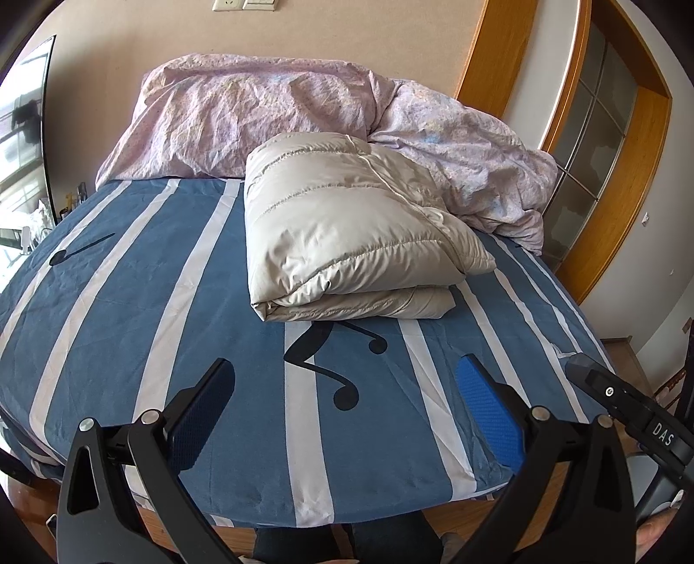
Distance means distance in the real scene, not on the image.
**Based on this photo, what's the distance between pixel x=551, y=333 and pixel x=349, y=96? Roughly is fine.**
approx. 61 cm

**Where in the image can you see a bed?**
x=130, y=295

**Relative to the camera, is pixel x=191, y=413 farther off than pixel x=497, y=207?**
no

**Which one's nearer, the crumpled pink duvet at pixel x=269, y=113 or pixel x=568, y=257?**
the crumpled pink duvet at pixel x=269, y=113

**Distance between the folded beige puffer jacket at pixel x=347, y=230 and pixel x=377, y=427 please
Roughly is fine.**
approx. 18 cm

